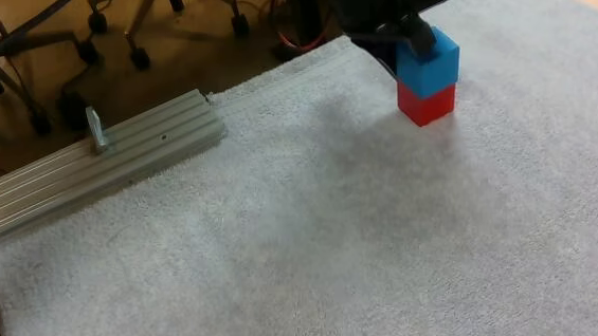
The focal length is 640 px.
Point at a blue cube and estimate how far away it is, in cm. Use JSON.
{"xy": [427, 74], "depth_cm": 56.0}
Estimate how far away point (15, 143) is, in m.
1.995
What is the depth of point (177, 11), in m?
2.373
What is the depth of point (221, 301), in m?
0.508
